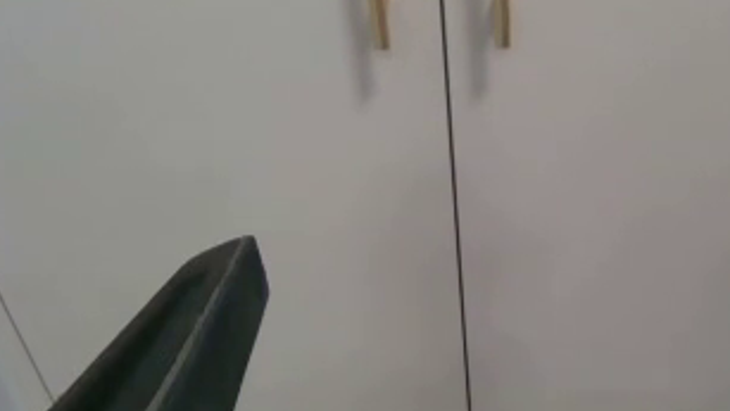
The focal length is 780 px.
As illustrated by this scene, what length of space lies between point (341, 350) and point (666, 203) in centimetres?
31.4

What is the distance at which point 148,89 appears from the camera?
1.983 feet

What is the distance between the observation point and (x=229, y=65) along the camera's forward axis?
0.586 metres

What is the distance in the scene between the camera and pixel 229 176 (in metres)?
0.632

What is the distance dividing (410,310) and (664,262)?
8.70 inches

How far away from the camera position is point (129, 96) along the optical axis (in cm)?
61.0

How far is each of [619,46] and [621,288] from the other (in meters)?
0.211

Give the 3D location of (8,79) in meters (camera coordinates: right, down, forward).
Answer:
(-0.250, -0.087, 0.617)

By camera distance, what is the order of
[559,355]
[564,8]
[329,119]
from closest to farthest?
[564,8]
[329,119]
[559,355]

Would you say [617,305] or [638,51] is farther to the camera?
[617,305]

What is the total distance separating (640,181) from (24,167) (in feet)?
1.557

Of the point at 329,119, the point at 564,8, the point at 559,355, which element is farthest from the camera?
the point at 559,355

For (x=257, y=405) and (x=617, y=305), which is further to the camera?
(x=257, y=405)

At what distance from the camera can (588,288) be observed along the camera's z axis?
0.641m

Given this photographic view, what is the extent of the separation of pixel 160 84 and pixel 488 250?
10.82 inches

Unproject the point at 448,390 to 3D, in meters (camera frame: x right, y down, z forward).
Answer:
(0.078, 0.175, 0.719)

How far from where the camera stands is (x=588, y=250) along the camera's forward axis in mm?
622

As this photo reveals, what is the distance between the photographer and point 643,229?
0.604 m

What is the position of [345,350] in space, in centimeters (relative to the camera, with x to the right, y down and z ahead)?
(-1.6, 13.2, 70.7)

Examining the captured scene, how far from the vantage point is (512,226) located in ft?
2.038

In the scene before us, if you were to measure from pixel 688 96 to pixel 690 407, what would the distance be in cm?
32.2

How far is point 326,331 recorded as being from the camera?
69.8 cm

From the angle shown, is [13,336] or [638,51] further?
[13,336]
